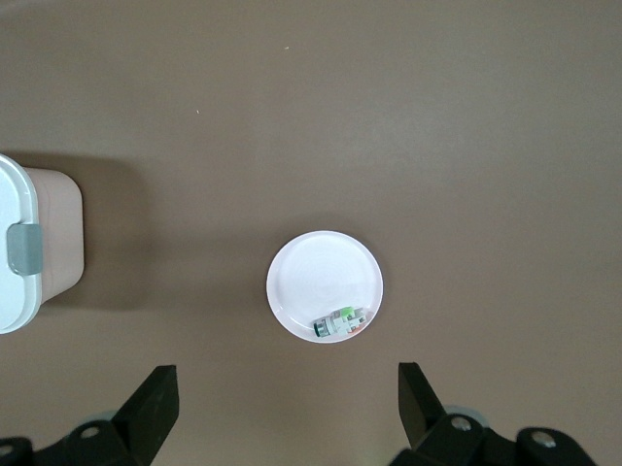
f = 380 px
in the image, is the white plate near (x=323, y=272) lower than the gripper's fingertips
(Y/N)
N
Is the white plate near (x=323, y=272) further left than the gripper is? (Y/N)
N
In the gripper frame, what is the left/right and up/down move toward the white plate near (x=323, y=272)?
right: 31 millimeters and down: 53 millimeters
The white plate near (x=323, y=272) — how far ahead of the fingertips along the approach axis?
441 millimeters
